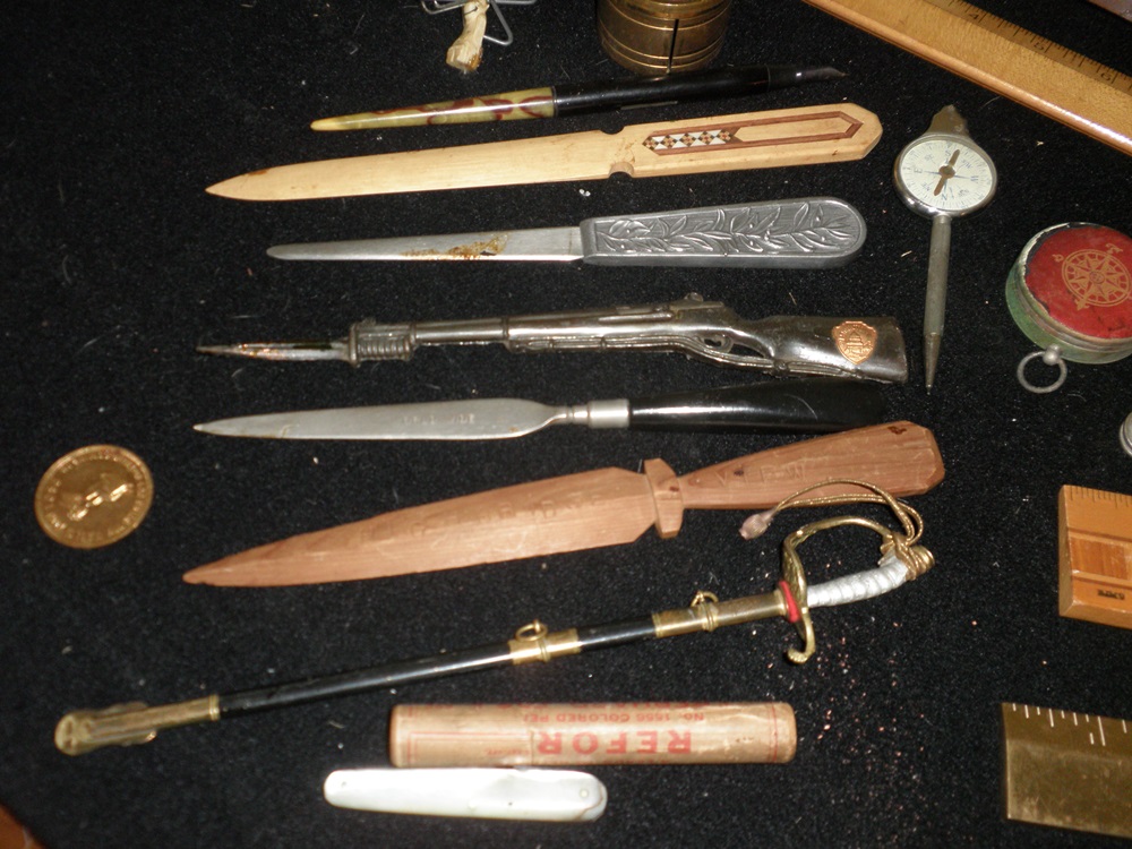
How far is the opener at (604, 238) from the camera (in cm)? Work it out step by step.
Edge pixels: (275, 245), (864, 245)
Actual size across the line of sight ~ 18.8 cm
Size in the image = 864 - 275 = 589 px
Focal length ~ 1210 px
Distance = focal length * actual size / size in the image = 1210 * 18.8 / 589 = 38.6 cm
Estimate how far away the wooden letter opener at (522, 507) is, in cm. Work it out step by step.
Edge pixels: (183, 581), (938, 452)
Actual size across the line of sight ~ 21.4 cm
Size in the image = sqrt((938 - 183)**2 + (581 - 452)**2) = 766 px
Distance = focal length * actual size / size in the image = 1210 * 21.4 / 766 = 33.8 cm
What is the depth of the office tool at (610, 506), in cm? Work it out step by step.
Edge pixels: (186, 574), (941, 452)
Actual size across the line of sight ~ 21.4 cm
Size in the image = sqrt((941 - 186)**2 + (574 - 452)**2) = 765 px
Distance = focal length * actual size / size in the image = 1210 * 21.4 / 765 = 33.8 cm
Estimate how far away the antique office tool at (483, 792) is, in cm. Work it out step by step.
Edge pixels: (323, 790), (607, 797)
Actual size across the line of sight ~ 7.1 cm
Size in the image = sqrt((607 - 323)**2 + (797 - 790)**2) = 284 px
Distance = focal length * actual size / size in the image = 1210 * 7.1 / 284 = 30.2 cm
